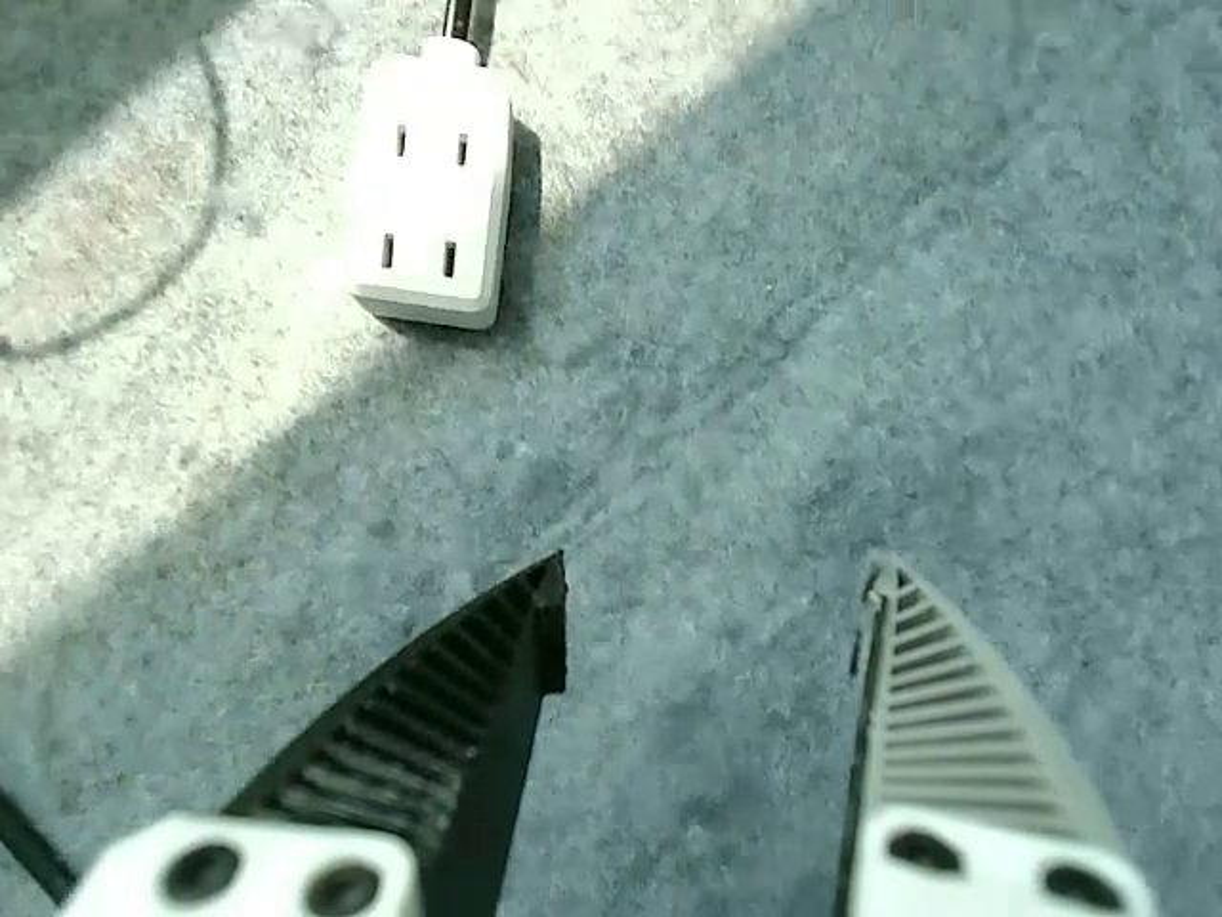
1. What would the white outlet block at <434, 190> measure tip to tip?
~0.059 m
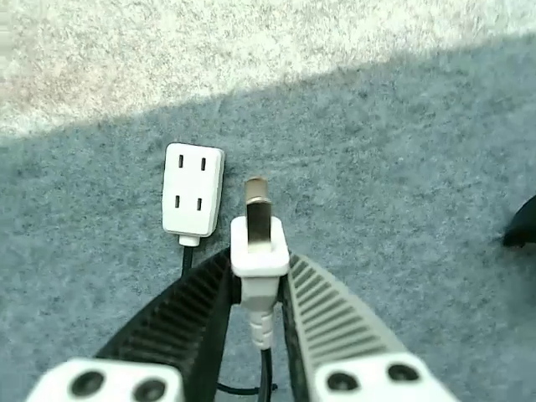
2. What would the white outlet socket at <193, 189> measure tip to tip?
~0.059 m
